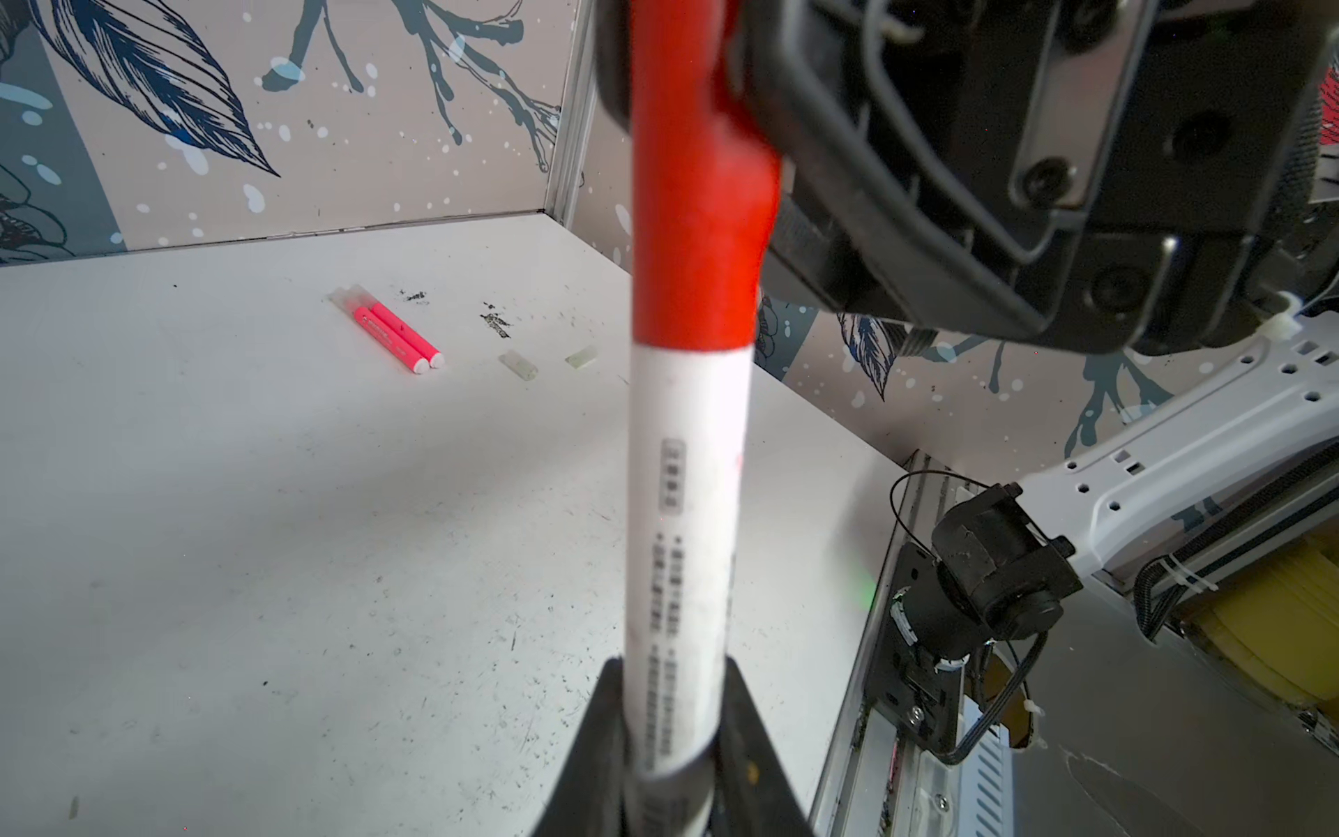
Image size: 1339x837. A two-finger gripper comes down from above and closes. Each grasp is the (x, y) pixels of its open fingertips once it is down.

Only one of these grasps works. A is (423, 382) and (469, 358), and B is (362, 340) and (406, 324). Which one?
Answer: B

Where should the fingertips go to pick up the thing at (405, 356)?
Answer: [[336, 331], [404, 310]]

